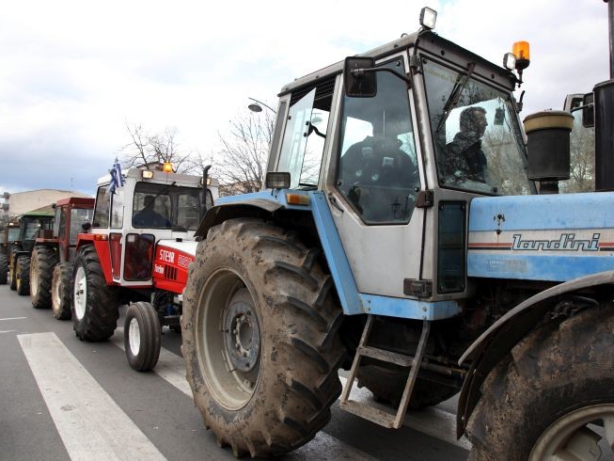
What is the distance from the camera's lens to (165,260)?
6673mm

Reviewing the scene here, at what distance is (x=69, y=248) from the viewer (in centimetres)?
1036

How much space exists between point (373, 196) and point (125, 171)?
5070mm

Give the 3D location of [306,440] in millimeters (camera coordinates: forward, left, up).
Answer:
(3003, 5, -1316)

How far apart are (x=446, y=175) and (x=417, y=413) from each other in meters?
2.61

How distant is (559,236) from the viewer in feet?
7.43

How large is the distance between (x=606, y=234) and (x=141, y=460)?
332 cm

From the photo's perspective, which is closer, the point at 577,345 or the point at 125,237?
the point at 577,345

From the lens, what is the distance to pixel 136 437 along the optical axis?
392 cm

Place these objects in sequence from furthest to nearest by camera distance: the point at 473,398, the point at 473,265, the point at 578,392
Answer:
1. the point at 473,265
2. the point at 473,398
3. the point at 578,392

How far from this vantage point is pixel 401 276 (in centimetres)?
276

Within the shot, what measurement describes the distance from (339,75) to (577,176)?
1.85m

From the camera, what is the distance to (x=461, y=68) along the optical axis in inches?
120

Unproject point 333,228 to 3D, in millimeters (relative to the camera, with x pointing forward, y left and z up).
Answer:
(3173, -175, 16)

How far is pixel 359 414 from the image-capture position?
2732mm

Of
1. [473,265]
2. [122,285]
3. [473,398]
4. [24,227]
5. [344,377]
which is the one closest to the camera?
[473,398]

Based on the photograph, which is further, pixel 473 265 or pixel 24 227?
pixel 24 227

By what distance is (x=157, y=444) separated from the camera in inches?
148

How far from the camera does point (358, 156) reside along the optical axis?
318 centimetres

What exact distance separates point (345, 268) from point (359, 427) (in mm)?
1743

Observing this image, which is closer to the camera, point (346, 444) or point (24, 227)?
point (346, 444)

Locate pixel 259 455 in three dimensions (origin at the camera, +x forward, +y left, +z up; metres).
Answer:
(3.19, 0.32, -1.49)

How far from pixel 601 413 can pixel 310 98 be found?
2.74 metres
